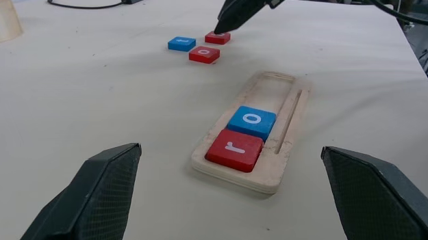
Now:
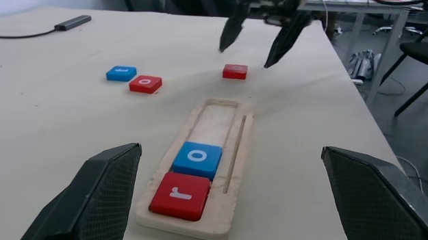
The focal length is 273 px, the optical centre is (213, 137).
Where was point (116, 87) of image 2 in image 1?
[176, 55]
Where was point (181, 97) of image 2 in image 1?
[238, 69]
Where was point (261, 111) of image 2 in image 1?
[318, 88]
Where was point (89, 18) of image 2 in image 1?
out of view
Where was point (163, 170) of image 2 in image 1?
[219, 127]
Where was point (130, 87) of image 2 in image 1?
[189, 56]
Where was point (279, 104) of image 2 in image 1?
[337, 83]
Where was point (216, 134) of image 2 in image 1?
[271, 102]
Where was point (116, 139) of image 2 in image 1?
[175, 99]
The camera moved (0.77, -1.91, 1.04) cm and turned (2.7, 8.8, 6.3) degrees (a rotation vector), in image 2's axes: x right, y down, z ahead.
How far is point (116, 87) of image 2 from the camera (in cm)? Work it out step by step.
In image 1: (176, 55)
Lens distortion: small
Corrected for the turn = (176, 55) rotated by (-2.7, -8.8, -6.3) degrees = (124, 73)
Parallax in y = 73 - 87 = -14 px
Pixels from centre = 73 - 137 = -64 px
Depth = (focal length × move down - pixels from centre × move ahead) / parallax = (273 × (-1.91) - (-64) × 1.04) / (-14) = (-521.43 - (-66.56)) / (-14) = -454.87 / (-14) = 32.5 cm
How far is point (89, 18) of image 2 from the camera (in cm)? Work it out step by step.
In image 1: out of view, so can't triangulate
Depth ≈ 64.3 cm
